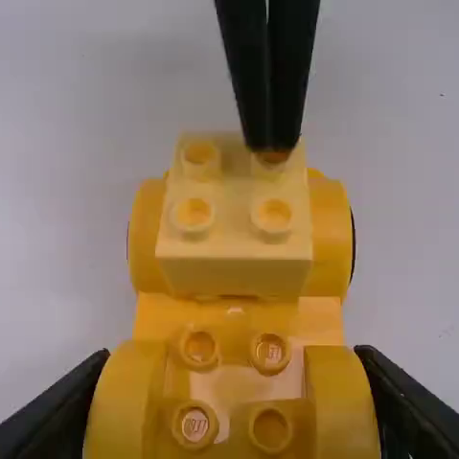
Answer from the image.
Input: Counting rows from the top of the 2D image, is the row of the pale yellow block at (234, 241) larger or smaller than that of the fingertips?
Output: smaller
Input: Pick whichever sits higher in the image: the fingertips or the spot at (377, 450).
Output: the fingertips
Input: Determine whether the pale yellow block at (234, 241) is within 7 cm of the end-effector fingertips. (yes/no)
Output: yes
